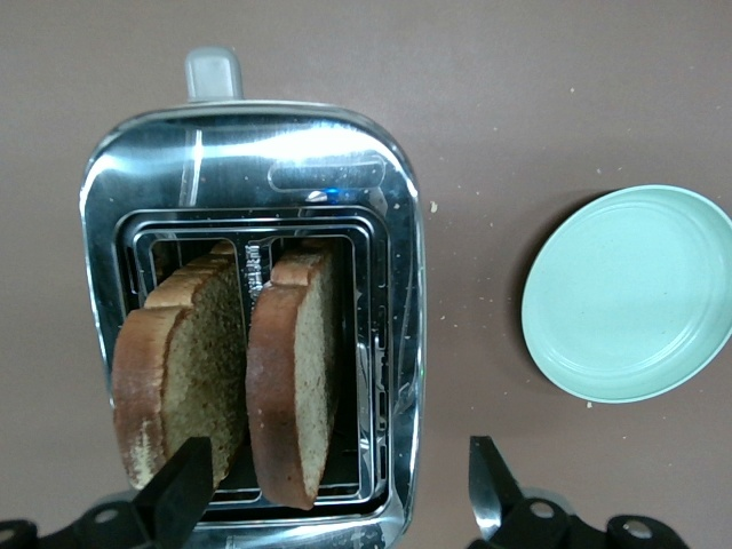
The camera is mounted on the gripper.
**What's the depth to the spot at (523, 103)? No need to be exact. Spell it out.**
thirty-six centimetres

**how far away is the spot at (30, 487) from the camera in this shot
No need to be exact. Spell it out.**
forty-three centimetres

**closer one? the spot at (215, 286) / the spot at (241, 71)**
the spot at (215, 286)

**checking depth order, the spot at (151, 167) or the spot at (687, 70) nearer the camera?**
the spot at (151, 167)

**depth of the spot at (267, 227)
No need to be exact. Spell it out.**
nineteen centimetres

